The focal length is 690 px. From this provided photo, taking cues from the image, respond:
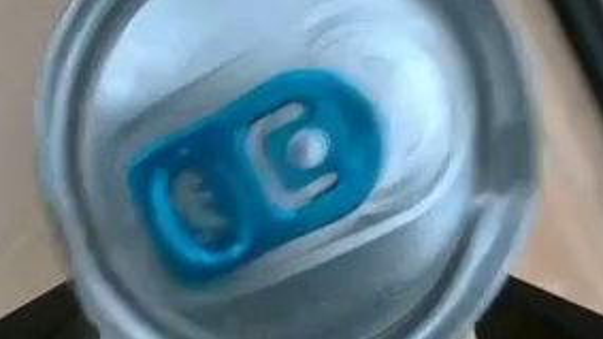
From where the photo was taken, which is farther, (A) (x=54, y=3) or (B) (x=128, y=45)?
(A) (x=54, y=3)

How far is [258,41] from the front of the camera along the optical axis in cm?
8.1

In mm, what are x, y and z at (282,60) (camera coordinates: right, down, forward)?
(-2, -13, 81)

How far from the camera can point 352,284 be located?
3.17 inches

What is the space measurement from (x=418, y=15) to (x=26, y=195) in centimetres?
13.7

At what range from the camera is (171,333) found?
0.253ft

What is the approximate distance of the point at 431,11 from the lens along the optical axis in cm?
8.4

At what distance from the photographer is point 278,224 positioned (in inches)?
3.01

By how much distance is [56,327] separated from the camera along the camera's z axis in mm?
82

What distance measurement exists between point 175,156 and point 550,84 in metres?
0.353

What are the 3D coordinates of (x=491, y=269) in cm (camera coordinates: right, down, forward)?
(2.2, 1.2, 8.2)

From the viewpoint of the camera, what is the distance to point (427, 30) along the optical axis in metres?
0.084

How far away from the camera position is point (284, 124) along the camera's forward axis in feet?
0.252

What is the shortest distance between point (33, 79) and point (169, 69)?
11.9cm

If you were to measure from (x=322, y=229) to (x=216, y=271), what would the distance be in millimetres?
13

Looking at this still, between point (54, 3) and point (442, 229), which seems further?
point (54, 3)

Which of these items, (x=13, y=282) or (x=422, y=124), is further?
(x=13, y=282)

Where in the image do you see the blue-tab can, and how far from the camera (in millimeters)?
[290, 175], 77 millimeters
